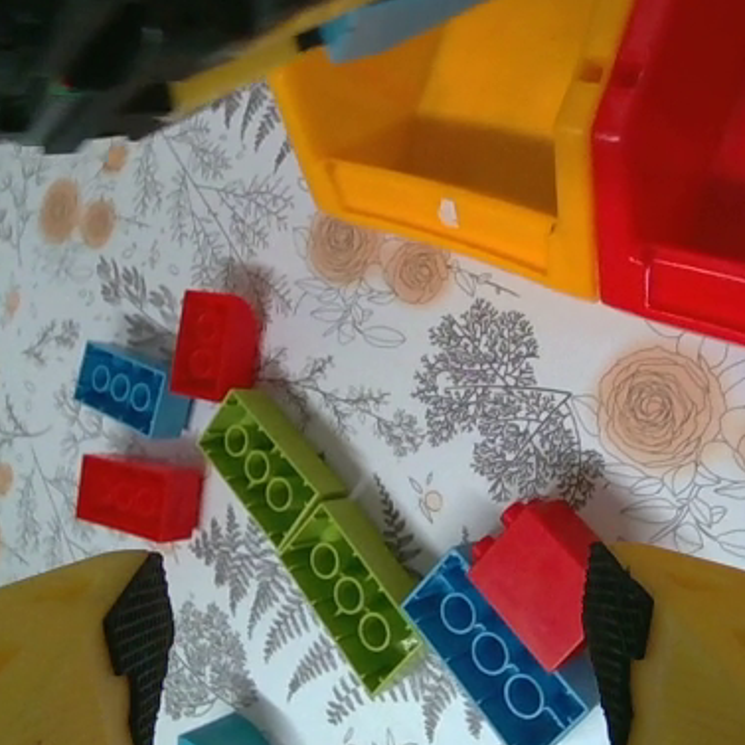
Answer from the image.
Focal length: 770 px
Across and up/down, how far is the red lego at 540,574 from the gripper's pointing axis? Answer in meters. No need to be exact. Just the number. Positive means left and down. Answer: -0.05, 0.11
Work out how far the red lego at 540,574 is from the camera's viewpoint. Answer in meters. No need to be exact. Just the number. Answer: 0.24
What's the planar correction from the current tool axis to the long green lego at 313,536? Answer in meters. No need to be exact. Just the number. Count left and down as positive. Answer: 0.02, 0.14
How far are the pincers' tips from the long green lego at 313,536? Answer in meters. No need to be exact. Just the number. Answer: 0.22
